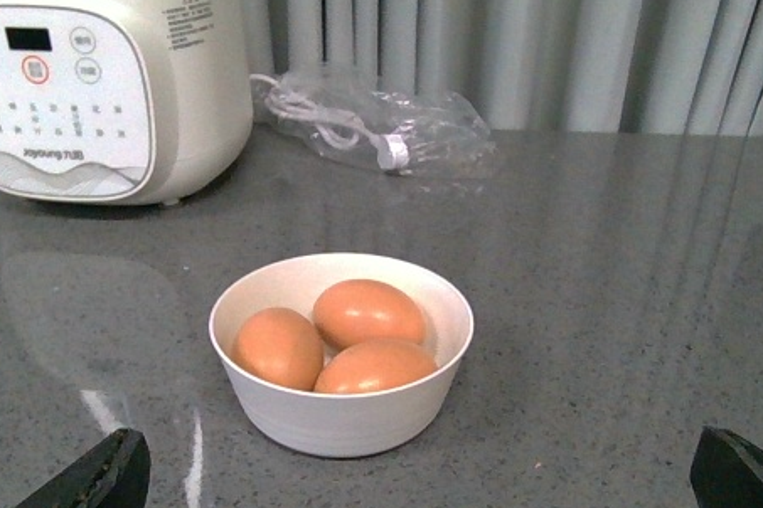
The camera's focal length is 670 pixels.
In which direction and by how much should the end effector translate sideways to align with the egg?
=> left by 2 mm
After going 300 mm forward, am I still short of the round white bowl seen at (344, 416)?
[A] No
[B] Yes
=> A
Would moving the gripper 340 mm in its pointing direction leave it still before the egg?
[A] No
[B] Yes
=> A
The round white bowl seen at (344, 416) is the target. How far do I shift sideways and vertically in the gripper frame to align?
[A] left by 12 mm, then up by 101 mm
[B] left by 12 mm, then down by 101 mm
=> B
